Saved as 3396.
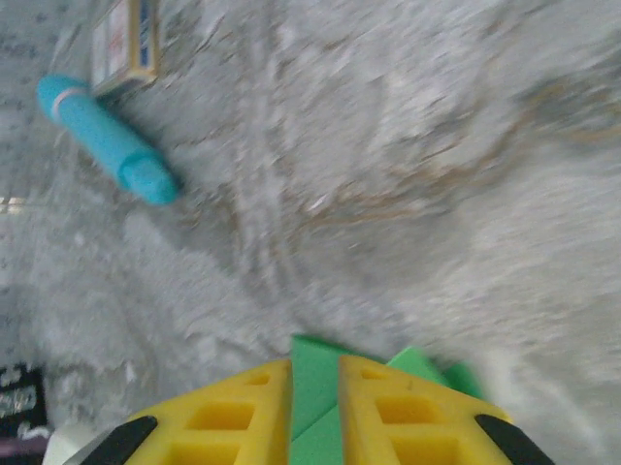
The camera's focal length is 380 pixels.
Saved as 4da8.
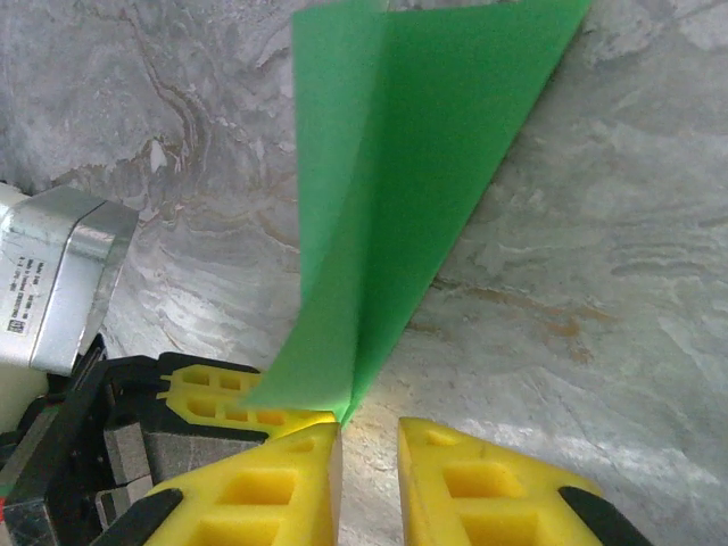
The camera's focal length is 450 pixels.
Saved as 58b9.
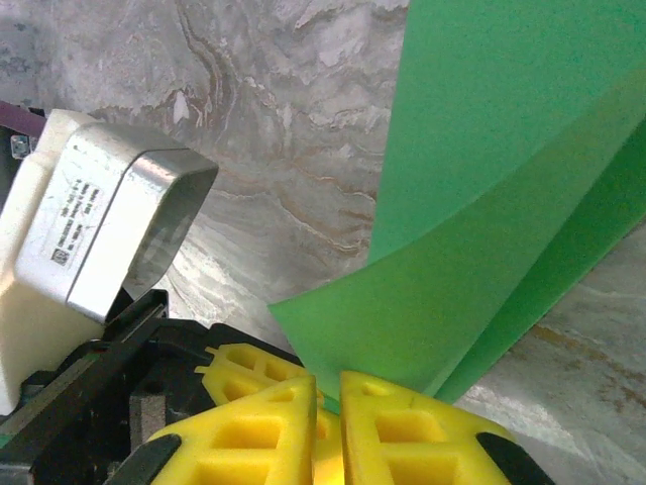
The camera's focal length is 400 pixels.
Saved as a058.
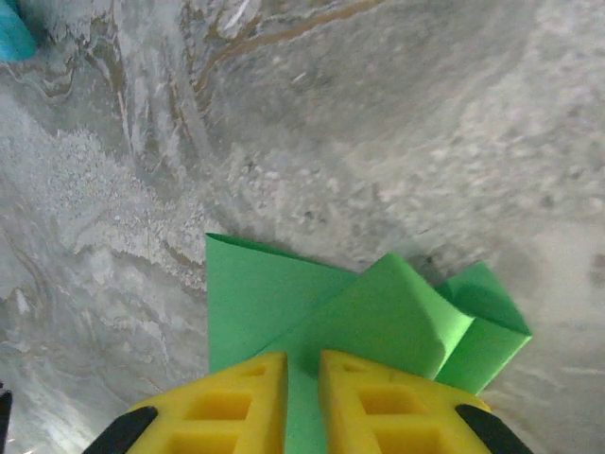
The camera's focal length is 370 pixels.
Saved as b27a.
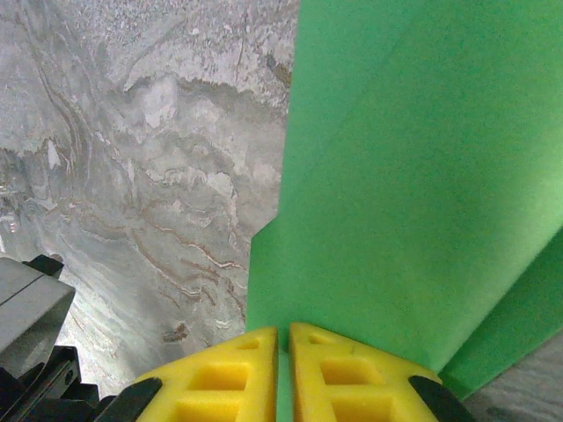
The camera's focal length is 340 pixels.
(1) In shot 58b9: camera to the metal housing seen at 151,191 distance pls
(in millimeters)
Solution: 82
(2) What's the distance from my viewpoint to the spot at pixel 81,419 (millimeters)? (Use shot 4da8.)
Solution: 127
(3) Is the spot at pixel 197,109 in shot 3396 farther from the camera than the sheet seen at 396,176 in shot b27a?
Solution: yep
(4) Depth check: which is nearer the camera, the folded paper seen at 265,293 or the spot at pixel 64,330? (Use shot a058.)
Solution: folded paper seen at 265,293
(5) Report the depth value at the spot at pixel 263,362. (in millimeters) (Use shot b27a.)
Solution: 70
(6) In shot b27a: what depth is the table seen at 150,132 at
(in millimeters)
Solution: 131
